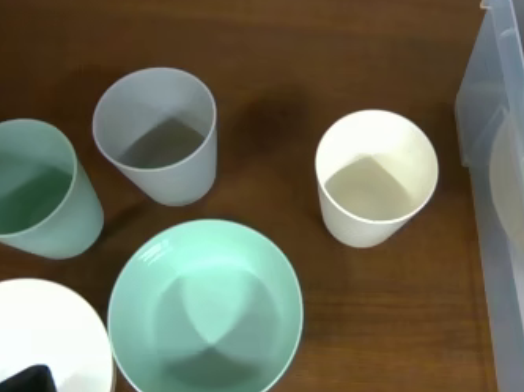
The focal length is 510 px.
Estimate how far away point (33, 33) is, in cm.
45.2
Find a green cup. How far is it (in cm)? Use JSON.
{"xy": [22, 200], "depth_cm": 36.5}
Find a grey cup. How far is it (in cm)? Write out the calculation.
Location: (156, 109)
Edges: (154, 68), (154, 199)
Span in pixels = 199 - 68 = 131 px
Real span ≈ 8.8 cm
Depth = focal length · real span / span in pixels = 510 · 8.8 / 131 = 34.3 cm
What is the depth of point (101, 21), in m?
0.459
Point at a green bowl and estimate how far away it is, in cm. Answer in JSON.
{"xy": [205, 303], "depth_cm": 36.3}
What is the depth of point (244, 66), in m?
0.446
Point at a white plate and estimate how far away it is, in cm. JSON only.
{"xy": [22, 325], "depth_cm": 33.4}
